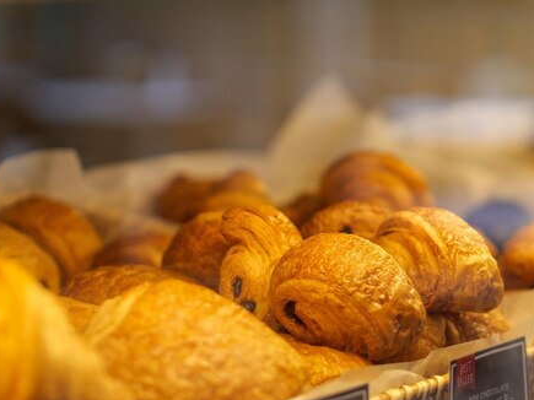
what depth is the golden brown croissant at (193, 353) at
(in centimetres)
77.6 cm
